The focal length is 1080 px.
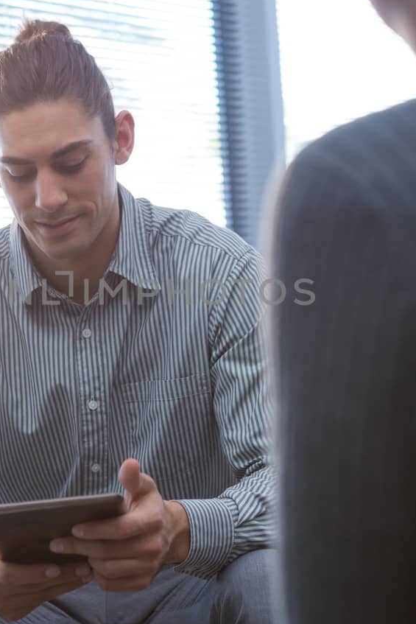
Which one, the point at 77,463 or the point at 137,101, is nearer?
the point at 77,463

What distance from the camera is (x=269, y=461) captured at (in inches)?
69.2

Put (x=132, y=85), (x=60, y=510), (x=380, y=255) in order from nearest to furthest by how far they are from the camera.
(x=380, y=255) → (x=60, y=510) → (x=132, y=85)

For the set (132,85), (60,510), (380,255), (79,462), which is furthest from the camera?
(132,85)

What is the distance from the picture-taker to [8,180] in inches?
71.9

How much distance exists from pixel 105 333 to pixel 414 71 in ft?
8.47

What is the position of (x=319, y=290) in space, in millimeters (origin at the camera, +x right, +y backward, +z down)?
(56, -554, -11)

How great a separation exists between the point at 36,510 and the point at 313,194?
2.44 feet

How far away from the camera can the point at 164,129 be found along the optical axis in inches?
128

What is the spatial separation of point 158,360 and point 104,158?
367 millimetres

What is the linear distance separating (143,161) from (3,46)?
570 mm

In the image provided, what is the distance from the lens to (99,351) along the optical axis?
184cm

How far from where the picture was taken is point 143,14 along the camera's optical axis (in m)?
3.22

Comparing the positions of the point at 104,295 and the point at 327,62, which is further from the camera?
the point at 327,62

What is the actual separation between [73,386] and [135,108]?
4.95 ft

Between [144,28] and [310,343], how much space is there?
9.17ft

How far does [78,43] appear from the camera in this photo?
6.39 feet

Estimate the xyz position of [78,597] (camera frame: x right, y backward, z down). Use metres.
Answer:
(-0.21, -1.74, 0.46)

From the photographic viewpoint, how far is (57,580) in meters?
1.43

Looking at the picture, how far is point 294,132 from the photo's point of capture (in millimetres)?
3700

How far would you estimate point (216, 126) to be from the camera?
3459 millimetres

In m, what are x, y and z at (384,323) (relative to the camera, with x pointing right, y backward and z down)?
(0.09, -0.54, 0.01)

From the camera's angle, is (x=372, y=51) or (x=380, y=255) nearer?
(x=380, y=255)
